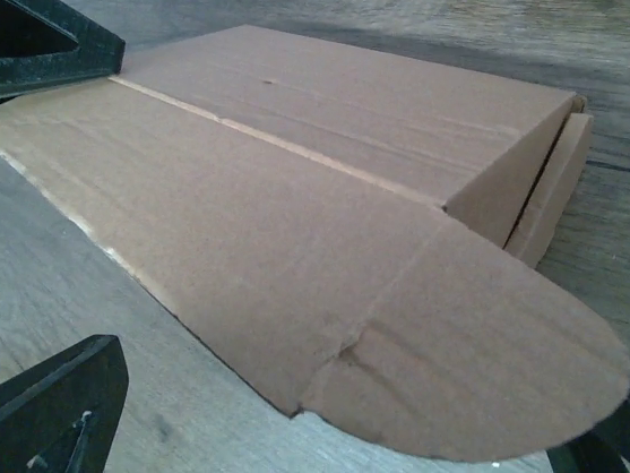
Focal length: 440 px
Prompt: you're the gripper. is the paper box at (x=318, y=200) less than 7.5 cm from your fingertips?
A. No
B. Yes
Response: B

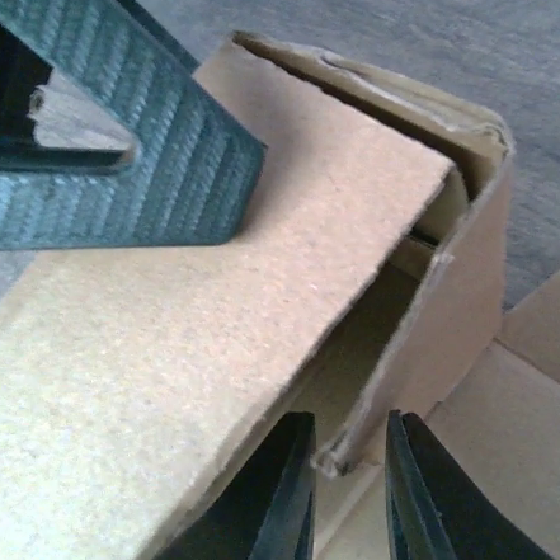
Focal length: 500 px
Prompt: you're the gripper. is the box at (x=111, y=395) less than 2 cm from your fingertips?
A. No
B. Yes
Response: A

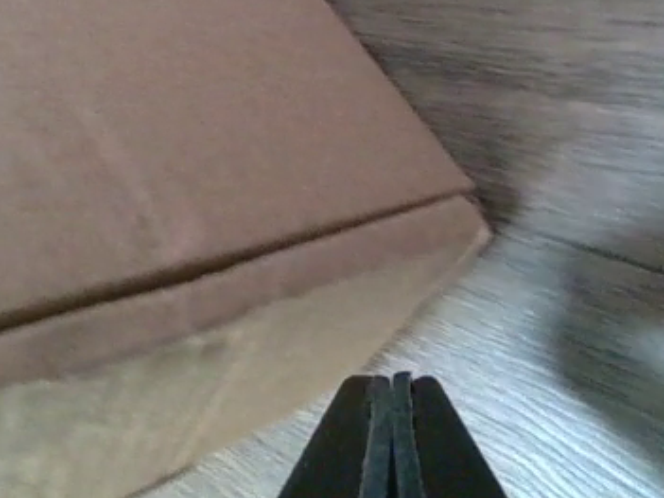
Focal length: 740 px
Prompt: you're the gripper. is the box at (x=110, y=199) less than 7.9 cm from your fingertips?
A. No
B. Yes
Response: B

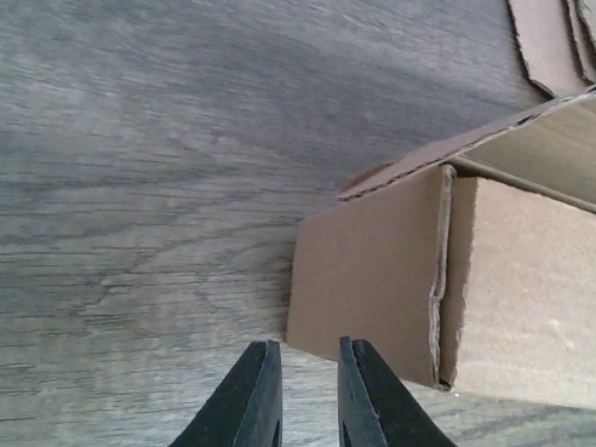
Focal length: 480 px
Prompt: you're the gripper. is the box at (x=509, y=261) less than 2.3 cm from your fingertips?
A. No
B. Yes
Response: A

